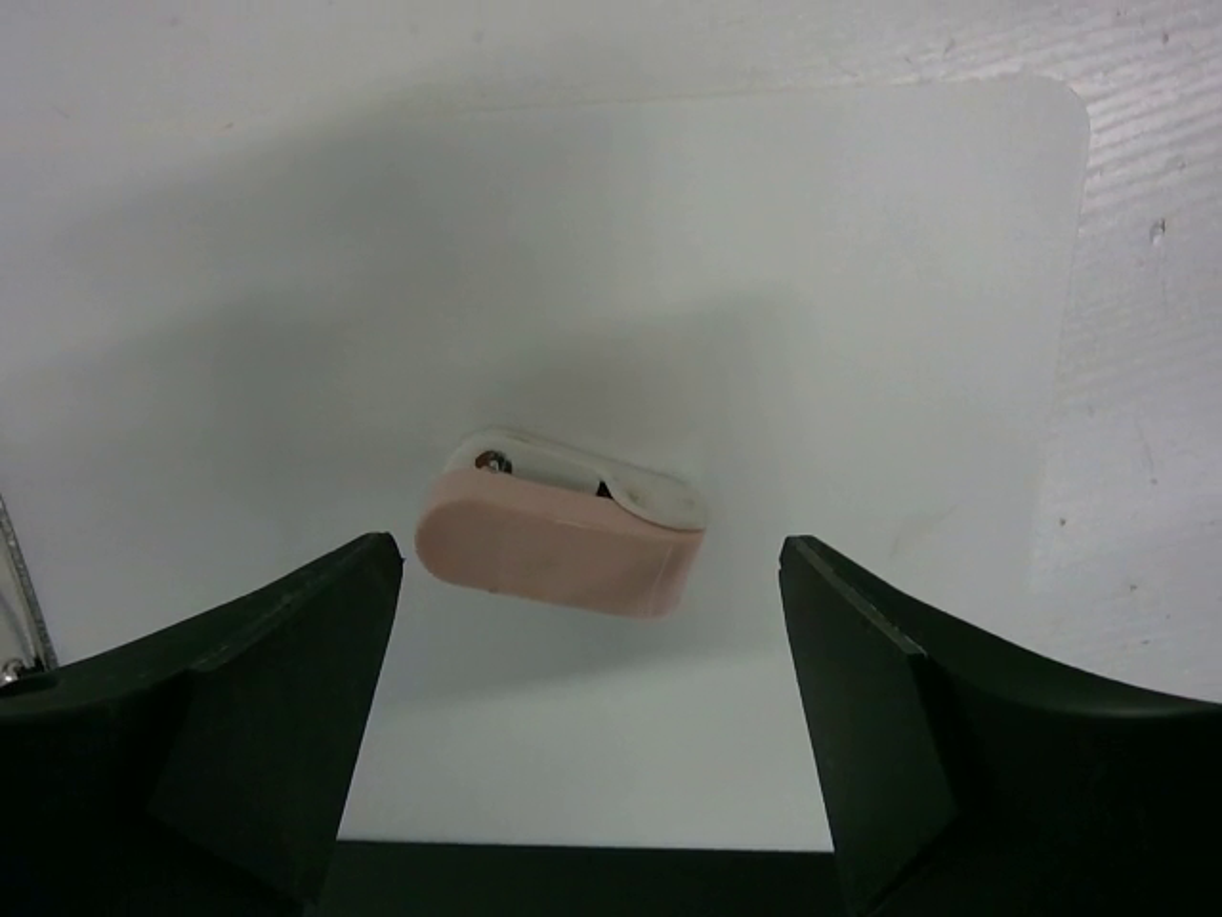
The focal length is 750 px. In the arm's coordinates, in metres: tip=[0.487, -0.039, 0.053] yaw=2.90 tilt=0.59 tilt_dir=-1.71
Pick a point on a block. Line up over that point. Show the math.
Block: pixel (558, 539)
Spot straight below the gripper: (592, 528)
Offset right in the image ~ -0.008 m
Offset up in the image ~ -0.002 m
Image right, in the arm's axes = (cos(yaw), sin(yaw)) = (cos(2.90), sin(2.90)) = (-0.971, 0.239)
Image up, in the arm's axes = (-sin(yaw), cos(yaw)) = (-0.239, -0.971)
Move = offset right * image right + offset up * image up = -0.008 * (-0.971, 0.239) + (-0.002) * (-0.239, -0.971) = (0.008, 0.000) m
Target = tip + move = (0.487, -0.039) + (0.008, 0.000) = (0.495, -0.039) m
Length of the move = sqrt(0.008**2 + 0.000**2) = 0.008 m
Lined up already (within 0.02 m)? 0.008 < 0.02, so yes
